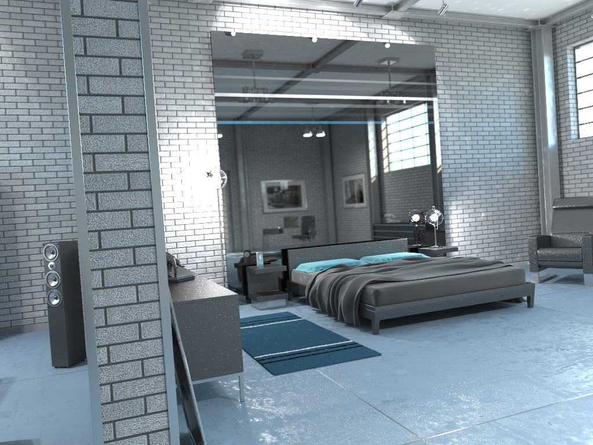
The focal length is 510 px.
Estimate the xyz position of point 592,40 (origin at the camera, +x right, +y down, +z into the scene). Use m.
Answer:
(4.60, -2.82, 7.97)

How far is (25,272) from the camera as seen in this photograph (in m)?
5.83

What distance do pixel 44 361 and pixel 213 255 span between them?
2.52m

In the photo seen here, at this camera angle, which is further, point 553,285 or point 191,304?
point 553,285

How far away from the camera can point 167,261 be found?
13.3 ft

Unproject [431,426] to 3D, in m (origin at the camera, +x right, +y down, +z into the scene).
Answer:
(0.71, 1.07, 2.71)

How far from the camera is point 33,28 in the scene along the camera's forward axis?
5.86m

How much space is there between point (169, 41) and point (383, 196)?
3.54 m

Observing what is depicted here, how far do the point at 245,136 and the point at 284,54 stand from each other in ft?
4.07

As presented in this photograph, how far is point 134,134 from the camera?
1959mm

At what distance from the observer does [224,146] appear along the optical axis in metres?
6.53

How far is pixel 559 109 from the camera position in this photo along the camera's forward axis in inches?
332

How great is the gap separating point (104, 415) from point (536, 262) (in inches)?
244

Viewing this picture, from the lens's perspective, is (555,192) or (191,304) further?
(555,192)

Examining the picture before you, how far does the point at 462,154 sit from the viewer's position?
26.5 feet

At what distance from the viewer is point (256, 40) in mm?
6682

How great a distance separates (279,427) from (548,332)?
2737 millimetres

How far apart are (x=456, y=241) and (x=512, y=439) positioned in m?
5.78

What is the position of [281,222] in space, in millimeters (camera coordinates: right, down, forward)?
(-196, -4, 6809)

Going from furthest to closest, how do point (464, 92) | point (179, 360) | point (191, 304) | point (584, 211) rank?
point (464, 92), point (584, 211), point (191, 304), point (179, 360)

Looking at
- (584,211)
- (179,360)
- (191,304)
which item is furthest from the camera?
(584,211)

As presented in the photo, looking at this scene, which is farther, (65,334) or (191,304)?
(65,334)

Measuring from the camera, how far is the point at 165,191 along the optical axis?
6.40 metres
